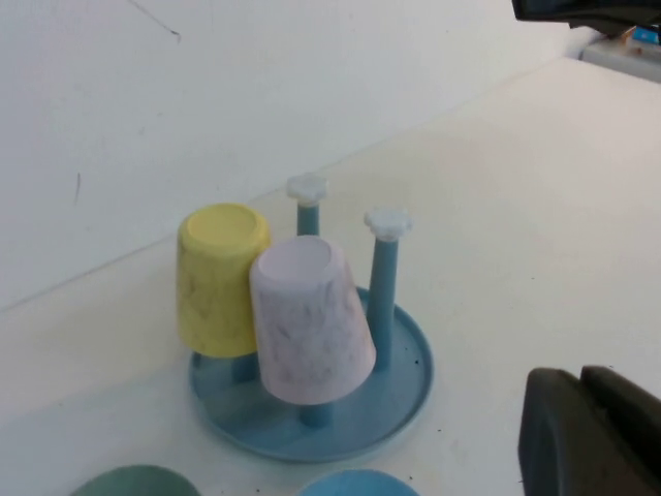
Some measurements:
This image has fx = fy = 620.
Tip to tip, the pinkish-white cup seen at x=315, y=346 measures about 10.3 centimetres.
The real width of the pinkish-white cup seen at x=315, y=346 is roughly 7.0 centimetres.
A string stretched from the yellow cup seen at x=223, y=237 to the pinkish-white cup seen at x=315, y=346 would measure 9.0 centimetres.
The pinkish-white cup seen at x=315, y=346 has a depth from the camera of 36.8 centimetres.
